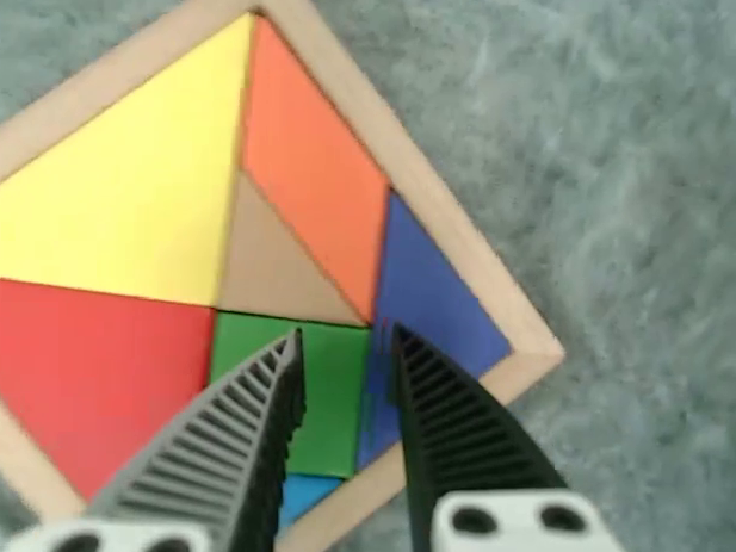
<question>How far does the camera sit from the spot at (x=571, y=268) (cm)? Reply in plain English.</question>
<answer>14.3 centimeters or so.</answer>
<question>how far away is the spot at (x=500, y=161) from the camera in this shot
(in cm) Reply in plain English.</question>
<answer>14.2 centimeters, roughly.</answer>
<question>quick check: the spot at (x=546, y=546) or the spot at (x=399, y=447) closer to cam? Reply in plain English.</question>
<answer>Going with the spot at (x=546, y=546).</answer>
<question>Is the spot at (x=605, y=137) out past 40 centimeters from the camera?</question>
<answer>No.</answer>
